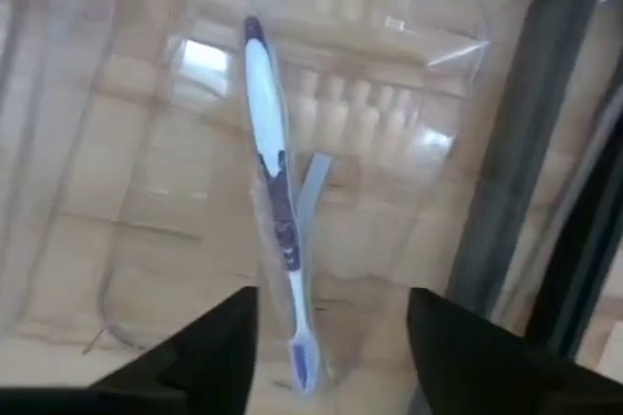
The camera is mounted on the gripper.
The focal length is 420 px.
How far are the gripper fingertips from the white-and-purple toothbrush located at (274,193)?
Approximately 4.2 inches.
